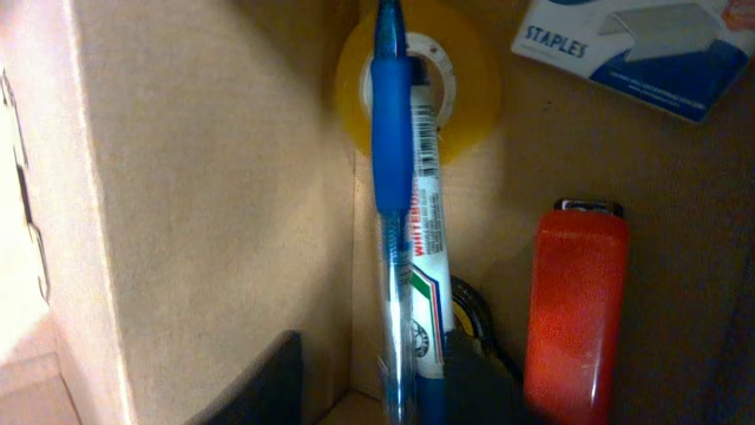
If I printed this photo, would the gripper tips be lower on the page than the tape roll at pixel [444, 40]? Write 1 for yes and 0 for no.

1.

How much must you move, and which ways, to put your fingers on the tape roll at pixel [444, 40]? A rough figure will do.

1 in right, 3 in up and 2 in forward from the fingertips.

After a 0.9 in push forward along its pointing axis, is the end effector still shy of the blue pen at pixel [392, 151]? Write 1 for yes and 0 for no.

1

